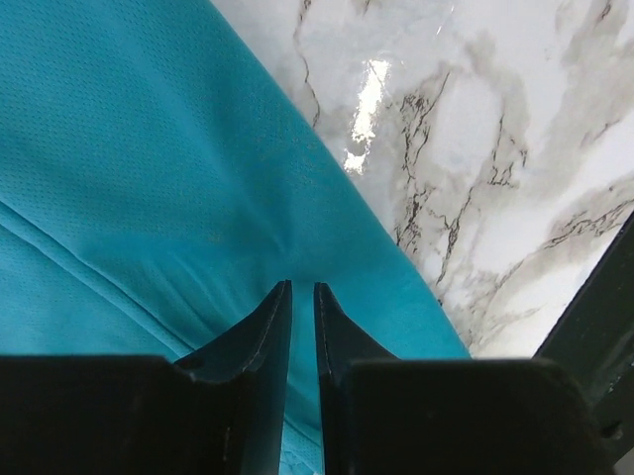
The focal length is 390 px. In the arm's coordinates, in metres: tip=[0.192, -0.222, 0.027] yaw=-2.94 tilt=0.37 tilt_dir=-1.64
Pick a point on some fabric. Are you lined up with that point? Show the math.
Fabric: at (168, 187)
Spot straight below the gripper: (301, 278)
Gap right in the image ≈ -0.045 m
Gap up in the image ≈ 0.042 m
Image right, in the arm's axes = (cos(yaw), sin(yaw)) = (cos(-2.94), sin(-2.94)) = (-0.980, -0.200)
Image up, in the arm's axes = (-sin(yaw), cos(yaw)) = (0.200, -0.980)
Move = gap right × image right + gap up × image up = -0.045 × (-0.980, -0.200) + 0.042 × (0.200, -0.980) = (0.053, -0.032) m
Goal = tip + move = (0.192, -0.222) + (0.053, -0.032) = (0.245, -0.254) m
Distance to move = √(0.053² + (-0.032)²) = 0.062 m
Lined up (within 0.02 m)? 0.062 ≥ 0.02, so no
